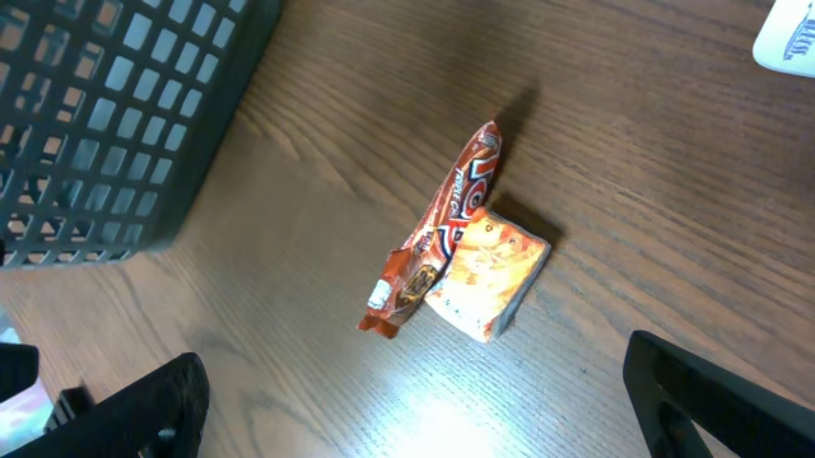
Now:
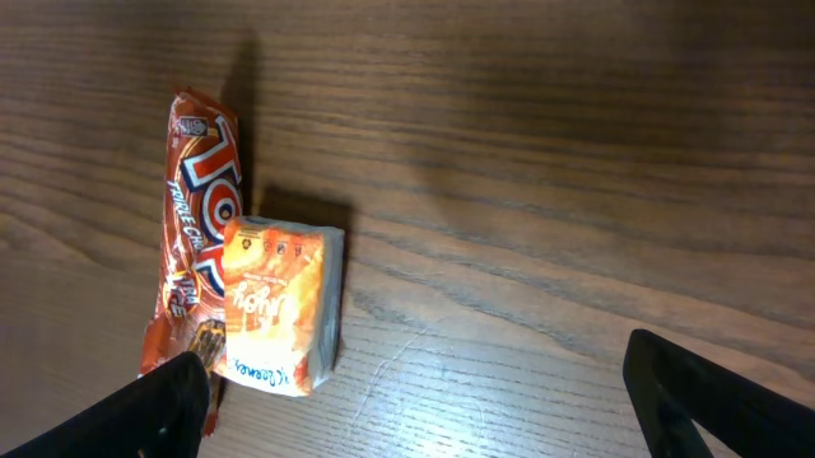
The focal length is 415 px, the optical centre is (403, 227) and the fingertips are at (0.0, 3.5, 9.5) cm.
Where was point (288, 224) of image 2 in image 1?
[517, 226]
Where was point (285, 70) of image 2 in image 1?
[552, 119]
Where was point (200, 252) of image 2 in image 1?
[447, 219]
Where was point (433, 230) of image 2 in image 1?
[618, 273]
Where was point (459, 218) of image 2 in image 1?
[642, 272]
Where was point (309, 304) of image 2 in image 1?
[516, 284]
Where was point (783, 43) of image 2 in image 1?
out of view
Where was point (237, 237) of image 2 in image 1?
[483, 221]
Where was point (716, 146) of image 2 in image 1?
out of view
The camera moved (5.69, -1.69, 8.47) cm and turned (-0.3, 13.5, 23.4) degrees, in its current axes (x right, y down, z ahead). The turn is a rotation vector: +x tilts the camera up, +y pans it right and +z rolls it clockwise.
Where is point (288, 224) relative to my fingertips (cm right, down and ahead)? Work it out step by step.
Match in image 1: (517, 226)
Lens distortion: small
Corrected for the turn = (517, 226) rotated by (0.3, -13.5, -23.4) degrees = (409, 200)
Shift in x = 409 - 288 = 121 px
Pixels from centre = 409 - 403 = 6 px
Depth = (focal length * move right - pixels from centre * move ahead) / shift = (415 * 5.69 - 6 * 8.47) / 121 = (2361.35 - 50.82) / 121 = 2310.53 / 121 = 19.1 cm
Right of the camera = (x - centre x) * depth / focal length = (288 - 403) * 19.1 / 415 = -5.3 cm
Down from the camera = (y - centre y) * depth / focal length = (224 - 227) * 19.1 / 415 = -0.1 cm
From the fingertips = (right, down, depth) - fingertips = (-5.3, -0.1, 19.1) - (0.0, 3.5, 9.5) = (-5.3, -3.6, 9.6) cm
Between the fingers? no
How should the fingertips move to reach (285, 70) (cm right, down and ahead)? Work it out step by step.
Match in image 1: (552, 119)
Lens distortion: small
Corrected for the turn = (552, 119) rotated by (0.3, -13.5, -23.4) degrees = (399, 92)
Shift in x = 399 - 285 = 114 px
Pixels from centre = 399 - 403 = -4 px
Depth = (focal length * move right - pixels from centre * move ahead) / shift = (415 * 5.69 - (-4) * 8.47) / 114 = (2361.35 - (-33.88)) / 114 = 2395.23 / 114 = 21.0 cm
Right of the camera = (x - centre x) * depth / focal length = (285 - 403) * 21.0 / 415 = -6.0 cm
Down from the camera = (y - centre y) * depth / focal length = (70 - 227) * 21.0 / 415 = -7.9 cm
From the fingertips = (right, down, depth) - fingertips = (-6.0, -7.9, 21.0) - (0.0, 3.5, 9.5) = (-6.0, -11.4, 11.5) cm
Between the fingers? no
